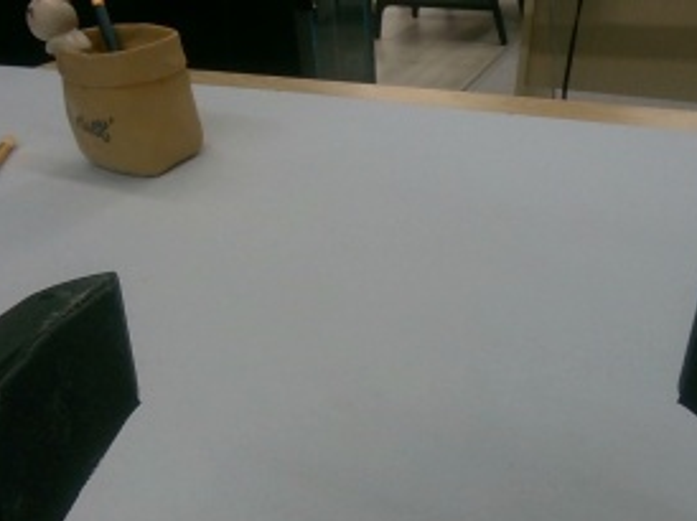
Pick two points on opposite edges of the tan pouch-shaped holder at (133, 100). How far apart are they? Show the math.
True span ~ 8.1 cm
Edge pixels: (66, 114), (190, 86)
Apparent span = sqrt((190 - 66)**2 + (114 - 86)**2) = 127 px
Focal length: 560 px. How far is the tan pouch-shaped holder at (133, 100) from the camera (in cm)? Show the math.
Distance from the camera = focal length * true span / apparent span = 560 * 8.1 / 127 = 35.7 cm
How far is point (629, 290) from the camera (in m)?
0.236
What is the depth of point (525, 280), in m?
0.247
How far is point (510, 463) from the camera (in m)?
0.173
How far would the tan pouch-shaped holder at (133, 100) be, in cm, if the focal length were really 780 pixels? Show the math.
Distance from the camera = focal length * true span / apparent span = 780 * 8.1 / 127 = 49.7 cm
